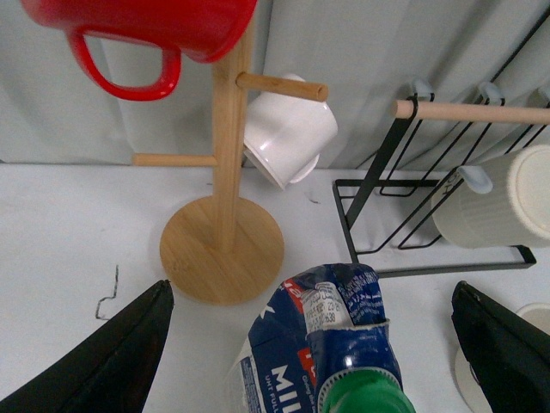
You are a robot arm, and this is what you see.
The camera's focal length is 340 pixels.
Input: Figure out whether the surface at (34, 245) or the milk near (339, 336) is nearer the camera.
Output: the milk near (339, 336)
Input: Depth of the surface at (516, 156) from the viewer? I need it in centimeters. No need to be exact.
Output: 26 cm
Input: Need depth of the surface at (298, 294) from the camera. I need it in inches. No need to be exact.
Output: 7 in
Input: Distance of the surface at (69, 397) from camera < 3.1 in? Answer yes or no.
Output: yes
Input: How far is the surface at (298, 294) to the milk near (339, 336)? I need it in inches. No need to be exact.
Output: 2 in
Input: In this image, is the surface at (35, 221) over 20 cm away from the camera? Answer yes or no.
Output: yes
